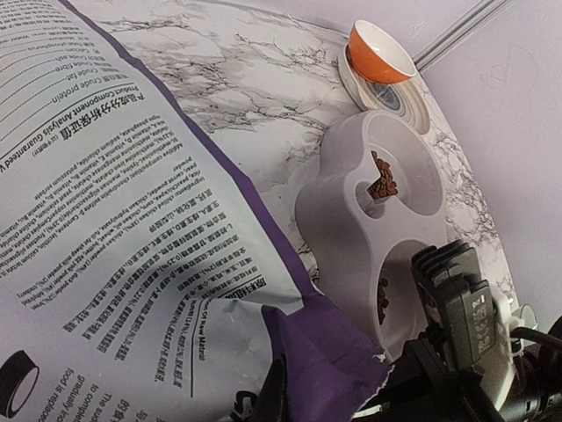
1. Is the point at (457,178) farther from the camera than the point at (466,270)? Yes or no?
Yes
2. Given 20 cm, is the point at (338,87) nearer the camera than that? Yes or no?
No
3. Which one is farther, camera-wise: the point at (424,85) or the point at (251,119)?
The point at (424,85)
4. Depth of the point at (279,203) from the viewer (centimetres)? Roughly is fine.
26 cm
